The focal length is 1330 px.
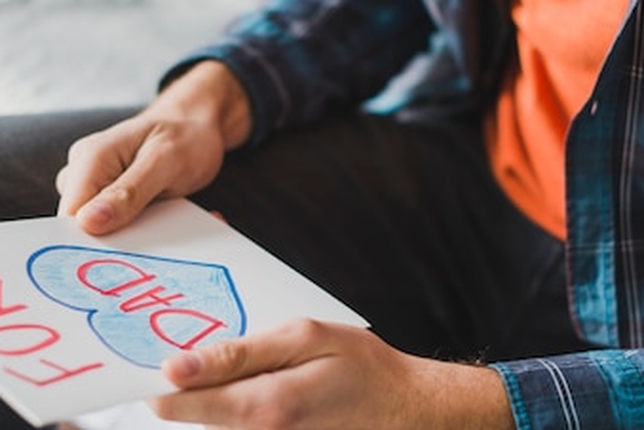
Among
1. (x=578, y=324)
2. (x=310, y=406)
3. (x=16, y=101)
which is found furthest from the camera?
(x=16, y=101)

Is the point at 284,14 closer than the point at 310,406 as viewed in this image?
No

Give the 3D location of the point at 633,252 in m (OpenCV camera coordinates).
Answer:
(0.22, 0.03, 0.93)

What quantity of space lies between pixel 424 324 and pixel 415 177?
12 centimetres

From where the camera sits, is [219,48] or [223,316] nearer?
[223,316]

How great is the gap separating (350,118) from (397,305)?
17 centimetres

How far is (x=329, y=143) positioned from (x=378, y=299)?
14 centimetres

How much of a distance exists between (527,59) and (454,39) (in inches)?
3.4

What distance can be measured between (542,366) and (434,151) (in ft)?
1.16

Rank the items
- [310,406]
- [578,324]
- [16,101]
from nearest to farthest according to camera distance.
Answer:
1. [310,406]
2. [578,324]
3. [16,101]

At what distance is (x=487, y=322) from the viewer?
3.55 feet

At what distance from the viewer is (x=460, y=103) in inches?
44.8

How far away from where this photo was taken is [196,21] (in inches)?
56.0

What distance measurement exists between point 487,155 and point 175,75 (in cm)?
27

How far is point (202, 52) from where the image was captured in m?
1.07

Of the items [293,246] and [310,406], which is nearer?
[310,406]

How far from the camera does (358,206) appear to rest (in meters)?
1.06

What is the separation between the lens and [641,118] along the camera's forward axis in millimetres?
891

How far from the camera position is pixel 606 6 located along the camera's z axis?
89 centimetres

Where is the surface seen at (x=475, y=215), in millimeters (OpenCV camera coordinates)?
(127, 1, 1095)

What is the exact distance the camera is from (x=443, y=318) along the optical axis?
1068 mm

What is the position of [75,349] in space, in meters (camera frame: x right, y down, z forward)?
(-0.14, 0.07, 0.75)

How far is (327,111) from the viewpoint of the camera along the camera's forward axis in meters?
1.13
